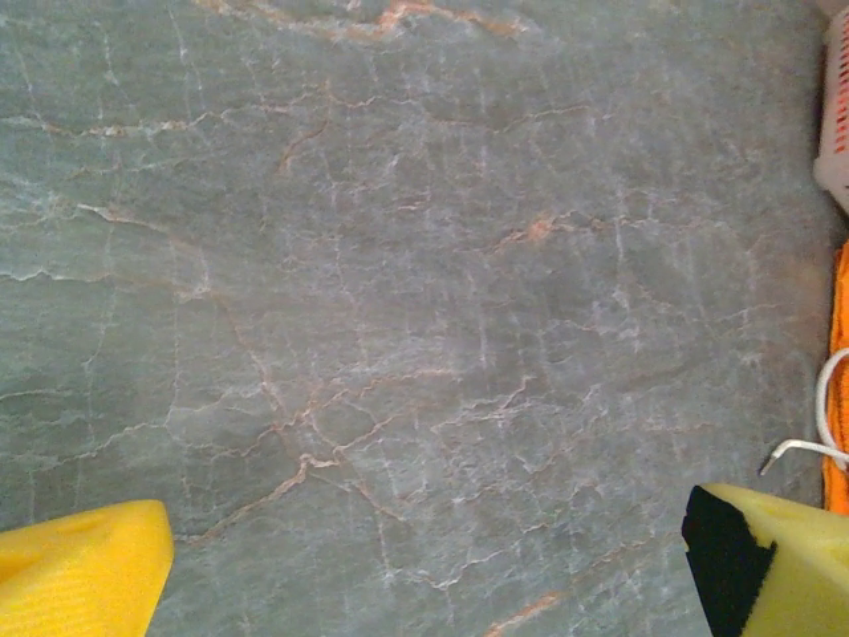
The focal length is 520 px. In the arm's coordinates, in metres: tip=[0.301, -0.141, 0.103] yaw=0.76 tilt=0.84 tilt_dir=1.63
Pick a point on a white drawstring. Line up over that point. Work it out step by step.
White drawstring: at (829, 447)
Going straight down, the gripper lands at: (263, 465)
Error right in the picture ≈ 0.413 m
Error up in the picture ≈ -0.020 m (measured parallel to the ground, though from here the point appears above the landing spot)
Picture right, in the arm's axes = (cos(yaw), sin(yaw)) = (cos(0.76), sin(0.76)) = (0.725, 0.689)
Picture up, in the arm's axes = (-sin(yaw), cos(yaw)) = (-0.689, 0.725)
Move = error right × picture right + error up × picture up = 0.413 × (0.725, 0.689) + (-0.020) × (-0.689, 0.725) = (0.313, 0.270) m
Goal = tip + move = (0.301, -0.141) + (0.313, 0.270) = (0.614, 0.129) m
Distance to move = √(0.313² + 0.270²) = 0.413 m
Already lined up (within 0.02 m)? 0.413 ≥ 0.02, so no
